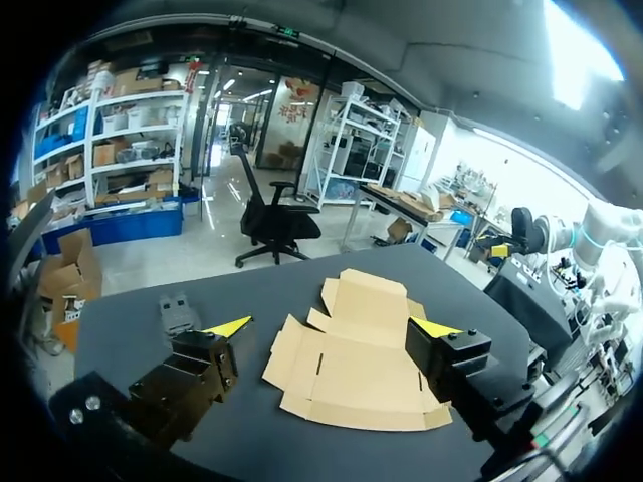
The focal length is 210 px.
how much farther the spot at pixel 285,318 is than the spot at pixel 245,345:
0.29 metres
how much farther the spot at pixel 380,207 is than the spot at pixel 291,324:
3.53 metres
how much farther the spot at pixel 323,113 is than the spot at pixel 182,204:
1.08 metres
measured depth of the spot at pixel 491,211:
3.48 metres
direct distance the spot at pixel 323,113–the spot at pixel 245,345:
3.49 metres
